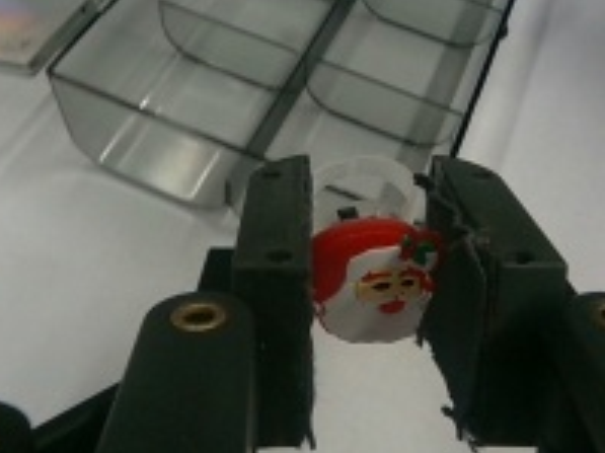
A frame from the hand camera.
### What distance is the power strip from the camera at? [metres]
not in frame

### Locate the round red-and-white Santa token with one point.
x=372, y=278

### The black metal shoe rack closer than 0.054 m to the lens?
not visible

